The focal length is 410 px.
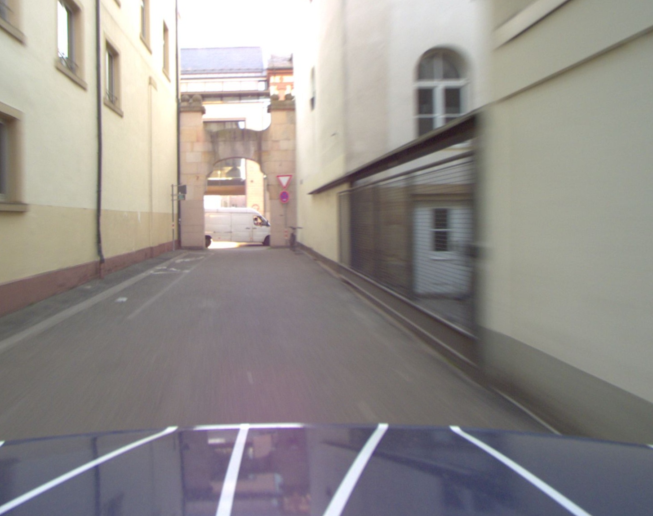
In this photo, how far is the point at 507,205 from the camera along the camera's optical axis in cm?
355

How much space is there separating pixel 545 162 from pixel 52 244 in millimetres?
8106

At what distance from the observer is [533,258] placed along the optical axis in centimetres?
328

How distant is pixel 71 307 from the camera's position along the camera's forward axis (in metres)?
7.24

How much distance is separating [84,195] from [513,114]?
888cm

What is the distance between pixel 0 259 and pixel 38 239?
3.76 feet

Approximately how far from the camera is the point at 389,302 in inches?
251

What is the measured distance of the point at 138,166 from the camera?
12.8 m

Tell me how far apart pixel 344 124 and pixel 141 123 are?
7.99 m

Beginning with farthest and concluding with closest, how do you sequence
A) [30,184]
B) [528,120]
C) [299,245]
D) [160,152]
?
[299,245]
[160,152]
[30,184]
[528,120]

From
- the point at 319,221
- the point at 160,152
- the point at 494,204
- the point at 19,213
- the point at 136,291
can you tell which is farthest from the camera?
the point at 160,152

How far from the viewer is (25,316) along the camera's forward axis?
630 cm

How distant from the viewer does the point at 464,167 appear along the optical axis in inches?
155

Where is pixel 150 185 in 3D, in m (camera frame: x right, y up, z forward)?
(-6.62, 2.69, 14.18)

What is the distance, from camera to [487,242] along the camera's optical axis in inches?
148

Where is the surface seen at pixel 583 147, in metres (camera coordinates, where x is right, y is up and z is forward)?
(1.50, 0.68, 2.78)

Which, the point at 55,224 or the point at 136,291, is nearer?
the point at 55,224

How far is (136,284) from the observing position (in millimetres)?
10004

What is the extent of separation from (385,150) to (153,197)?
9.52 metres

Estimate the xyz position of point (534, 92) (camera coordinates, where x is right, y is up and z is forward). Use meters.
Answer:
(1.40, 1.16, 3.10)

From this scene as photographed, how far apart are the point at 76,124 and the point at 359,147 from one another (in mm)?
6405

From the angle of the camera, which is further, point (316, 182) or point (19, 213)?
point (316, 182)

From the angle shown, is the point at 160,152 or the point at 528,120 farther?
the point at 160,152
